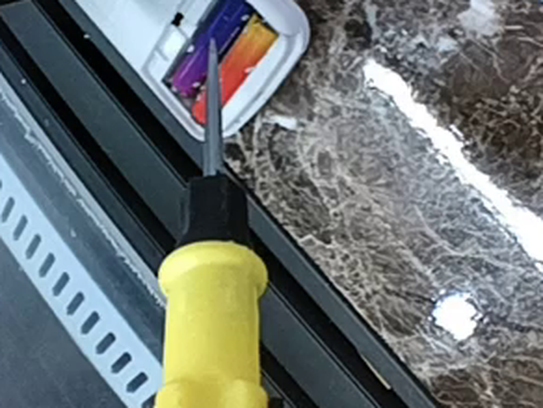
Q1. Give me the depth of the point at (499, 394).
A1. The z-distance from the camera to the point at (499, 394) is 185 millimeters.

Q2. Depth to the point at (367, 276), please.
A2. The z-distance from the camera to the point at (367, 276) is 196 millimeters.

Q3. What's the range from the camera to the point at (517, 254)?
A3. The image puts the point at (517, 254) at a depth of 170 millimeters.

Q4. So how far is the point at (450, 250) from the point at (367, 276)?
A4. Going straight from the point at (450, 250) to the point at (367, 276) covers 29 millimeters.

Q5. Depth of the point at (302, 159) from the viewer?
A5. The camera is separated from the point at (302, 159) by 195 millimeters.

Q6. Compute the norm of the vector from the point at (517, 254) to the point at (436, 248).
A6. From the point at (517, 254) to the point at (436, 248) it is 24 millimeters.

